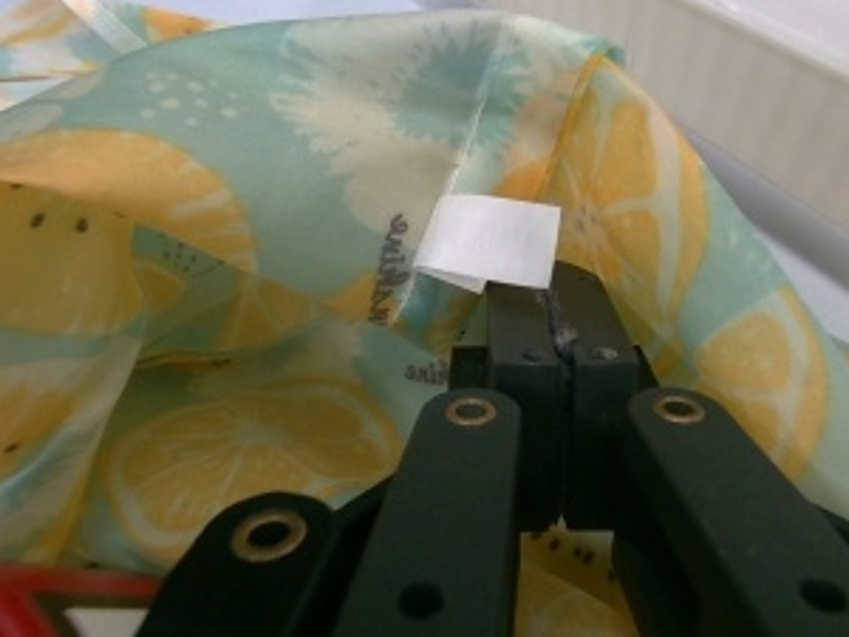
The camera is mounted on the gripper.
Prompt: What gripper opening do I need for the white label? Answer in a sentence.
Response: The white label has a width of 0.020 m.

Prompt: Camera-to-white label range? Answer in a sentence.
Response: The z-distance from the camera to the white label is 0.096 m.

